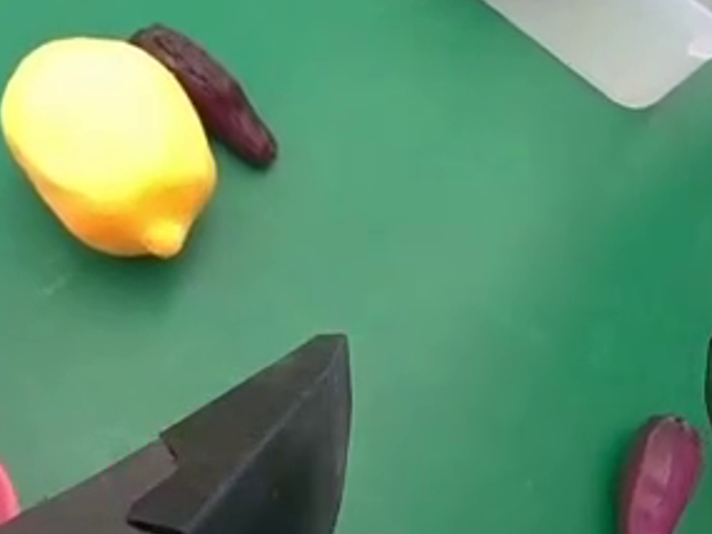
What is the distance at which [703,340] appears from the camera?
1.002ft

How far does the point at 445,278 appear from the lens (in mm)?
287

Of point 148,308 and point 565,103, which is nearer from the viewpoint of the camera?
point 148,308

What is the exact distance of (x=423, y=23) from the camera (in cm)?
34.3

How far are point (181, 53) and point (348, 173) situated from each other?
0.070 metres

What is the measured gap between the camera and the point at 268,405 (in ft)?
0.278

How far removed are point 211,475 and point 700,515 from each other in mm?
249

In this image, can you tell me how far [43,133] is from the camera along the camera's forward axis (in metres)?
0.227

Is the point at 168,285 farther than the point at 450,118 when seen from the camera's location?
No

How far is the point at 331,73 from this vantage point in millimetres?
316

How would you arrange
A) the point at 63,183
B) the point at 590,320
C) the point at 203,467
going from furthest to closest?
1. the point at 590,320
2. the point at 63,183
3. the point at 203,467

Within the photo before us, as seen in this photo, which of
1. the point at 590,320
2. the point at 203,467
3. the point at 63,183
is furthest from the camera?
the point at 590,320

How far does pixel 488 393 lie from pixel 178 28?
174mm

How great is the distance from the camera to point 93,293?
0.252 m

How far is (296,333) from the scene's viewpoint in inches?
10.33

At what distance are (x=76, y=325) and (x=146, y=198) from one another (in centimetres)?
4.6

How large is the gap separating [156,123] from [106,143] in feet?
0.048

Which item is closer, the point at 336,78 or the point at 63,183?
the point at 63,183

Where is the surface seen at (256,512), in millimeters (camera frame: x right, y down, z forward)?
(-9, 22, 74)

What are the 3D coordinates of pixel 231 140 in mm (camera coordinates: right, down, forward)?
(-41, -43, 281)

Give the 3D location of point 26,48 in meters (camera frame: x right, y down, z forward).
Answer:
(-0.110, -0.074, 0.285)

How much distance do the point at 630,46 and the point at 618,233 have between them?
80 millimetres

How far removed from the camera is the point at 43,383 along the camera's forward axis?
23.6 centimetres
